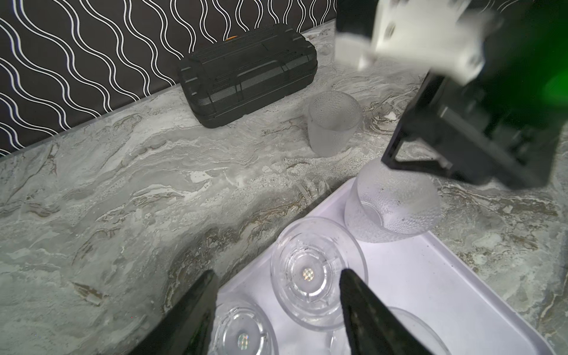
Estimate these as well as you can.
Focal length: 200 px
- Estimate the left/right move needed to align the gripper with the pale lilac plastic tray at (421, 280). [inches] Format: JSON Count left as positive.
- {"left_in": -6.7}
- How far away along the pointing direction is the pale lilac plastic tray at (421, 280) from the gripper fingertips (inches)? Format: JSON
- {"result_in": 3.7}
